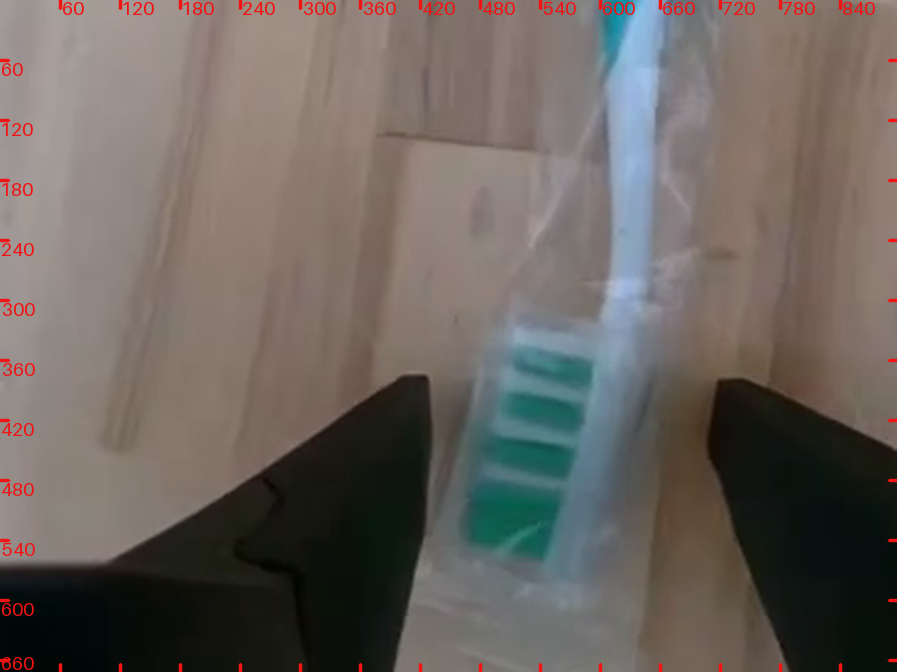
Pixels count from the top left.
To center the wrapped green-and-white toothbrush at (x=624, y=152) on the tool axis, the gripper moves 0.2 in to the right and 1.4 in up.
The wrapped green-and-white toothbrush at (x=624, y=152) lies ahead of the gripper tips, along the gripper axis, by 0.3 in.
